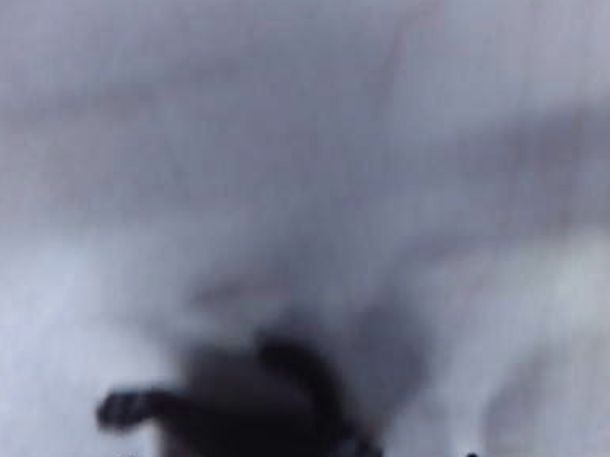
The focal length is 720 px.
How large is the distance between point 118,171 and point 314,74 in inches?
1.11

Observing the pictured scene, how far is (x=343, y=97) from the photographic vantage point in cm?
8.9

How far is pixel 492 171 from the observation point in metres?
0.091

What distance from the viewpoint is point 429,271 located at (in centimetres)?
9.7

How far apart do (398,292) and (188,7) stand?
1.79 inches

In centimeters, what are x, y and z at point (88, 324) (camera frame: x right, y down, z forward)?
(-2.9, 1.3, 10.4)

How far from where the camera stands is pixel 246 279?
0.099 meters

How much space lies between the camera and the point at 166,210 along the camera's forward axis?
0.316ft

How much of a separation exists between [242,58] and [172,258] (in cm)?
2.9

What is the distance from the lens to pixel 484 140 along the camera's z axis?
0.293ft

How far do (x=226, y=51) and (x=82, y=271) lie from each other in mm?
36

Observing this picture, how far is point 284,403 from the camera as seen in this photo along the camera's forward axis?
0.348 feet

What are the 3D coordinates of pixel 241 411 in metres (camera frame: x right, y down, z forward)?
(-0.009, 0.026, 0.107)

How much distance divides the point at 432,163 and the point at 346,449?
0.123 ft

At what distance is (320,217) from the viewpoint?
0.095 meters

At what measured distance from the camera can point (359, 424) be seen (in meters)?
0.107

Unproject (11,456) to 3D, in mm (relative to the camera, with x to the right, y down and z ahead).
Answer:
(-42, 33, 113)

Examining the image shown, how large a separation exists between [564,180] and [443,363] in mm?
31
